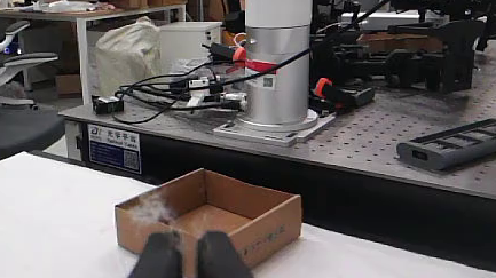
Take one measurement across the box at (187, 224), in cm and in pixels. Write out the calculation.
Real span ≈ 21.0 cm
Endpoints: (118, 237), (301, 205)
Span in pixels = √((301 - 118)² + (237 - 205)²) = 186 px
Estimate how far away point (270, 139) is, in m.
0.84
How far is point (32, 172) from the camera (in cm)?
87.0
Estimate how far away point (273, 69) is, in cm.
83.4
